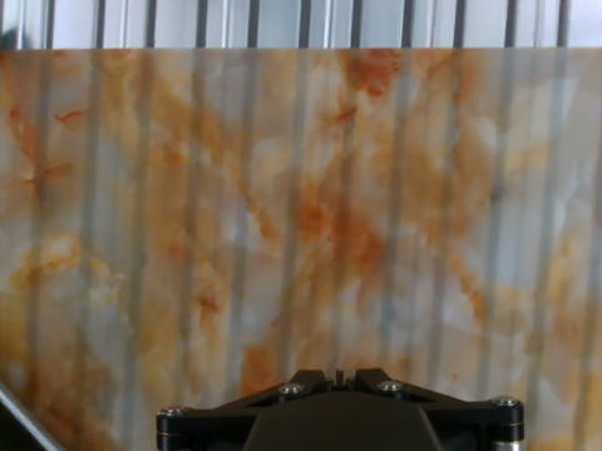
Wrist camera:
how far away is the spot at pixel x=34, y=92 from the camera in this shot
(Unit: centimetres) 46.5 cm
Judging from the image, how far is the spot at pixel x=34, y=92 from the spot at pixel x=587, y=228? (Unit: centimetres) 44.8 cm
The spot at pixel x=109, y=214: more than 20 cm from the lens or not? Yep
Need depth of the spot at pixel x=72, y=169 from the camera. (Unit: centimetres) 46.4 cm
